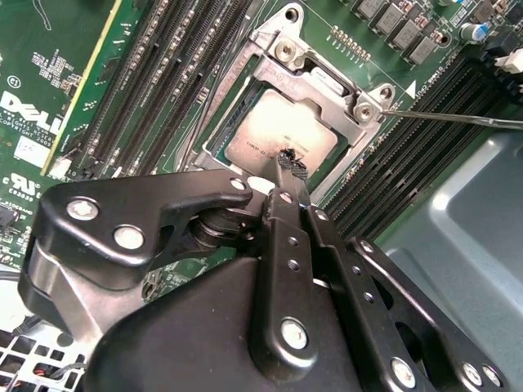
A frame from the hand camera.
I'm wondering how far the cpu cover located at (315,78) is from the point at (32,364). Use centimeters. Number only.
Answer: 24.5
What's the camera depth reading for the point at (464,172), in centimeters? Number only.
Answer: 17.3
Is it the point at (30,101) or the point at (32,364) that's closer to the camera?
Answer: point at (30,101)
Please compare the point at (402,187) and the point at (262,199) and say which is nearer to the camera.
Answer: point at (262,199)
